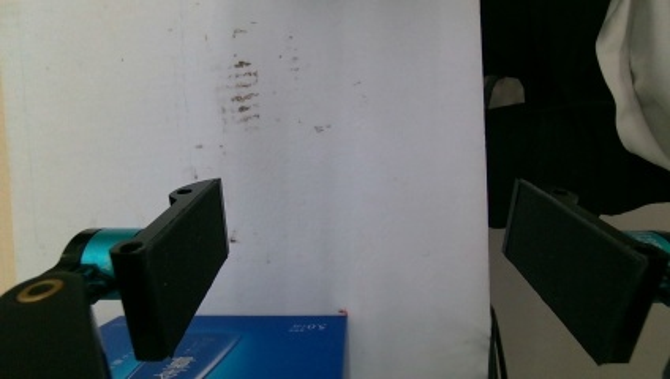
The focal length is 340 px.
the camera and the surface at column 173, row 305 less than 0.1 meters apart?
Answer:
yes
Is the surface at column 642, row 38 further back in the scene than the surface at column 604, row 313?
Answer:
yes
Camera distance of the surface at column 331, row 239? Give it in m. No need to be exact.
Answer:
0.35
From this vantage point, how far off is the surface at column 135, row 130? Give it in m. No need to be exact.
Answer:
0.36
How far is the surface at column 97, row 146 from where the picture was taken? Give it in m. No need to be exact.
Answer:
0.36
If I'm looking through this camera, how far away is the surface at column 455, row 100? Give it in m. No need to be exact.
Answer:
0.34
